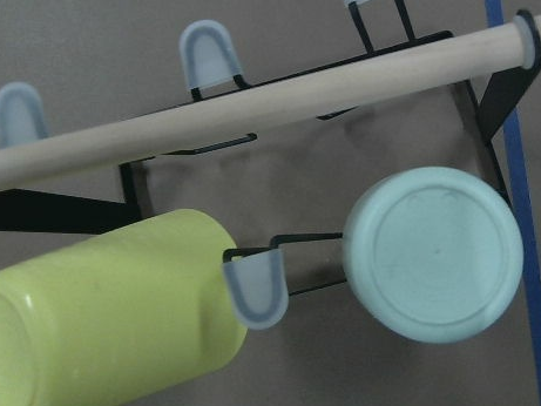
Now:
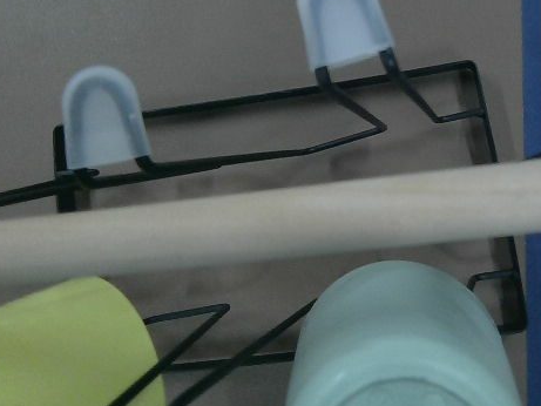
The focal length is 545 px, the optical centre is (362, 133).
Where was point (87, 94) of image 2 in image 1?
[196, 38]
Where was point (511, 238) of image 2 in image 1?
[498, 167]
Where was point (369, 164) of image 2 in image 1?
[377, 124]
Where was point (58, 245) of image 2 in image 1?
[205, 115]
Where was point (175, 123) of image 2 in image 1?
hidden
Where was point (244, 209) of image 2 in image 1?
[321, 77]
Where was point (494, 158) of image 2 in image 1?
[476, 106]
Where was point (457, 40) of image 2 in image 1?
[435, 19]
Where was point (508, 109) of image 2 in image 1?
hidden
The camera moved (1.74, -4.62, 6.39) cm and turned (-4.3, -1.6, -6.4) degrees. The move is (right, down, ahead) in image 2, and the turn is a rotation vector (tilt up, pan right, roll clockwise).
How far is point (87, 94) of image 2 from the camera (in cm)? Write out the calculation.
Match in image 1: (196, 38)
Lens distortion: small
Without the rotation = (196, 38) rotated by (4.3, 1.6, 6.4) degrees = (224, -21)
Parallax in x = 224 − 87 = 137 px
Pixels from centre = 224 − 362 = -138 px
Depth = (focal length × move right − pixels from centre × move ahead) / parallax = (545 × 1.74 − (-138) × 6.39) / 137 = (948.3 − (-881.82)) / 137 = 1830.12 / 137 = 13.4 cm
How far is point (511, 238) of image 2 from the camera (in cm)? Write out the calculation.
Match in image 1: (498, 167)
Lens distortion: small
Without the rotation = (498, 167) rotated by (4.3, 1.6, 6.4) degrees = (511, 142)
Parallax in y = 142 − 238 = -96 px
Pixels from centre = 142 − 133 = 9 px
Depth = (focal length × move down − pixels from centre × move ahead) / parallax = (545 × (-4.62) − 9 × 6.39) / (-96) = (-2517.9 − 57.51) / (-96) = -2575.41 / (-96) = 26.8 cm
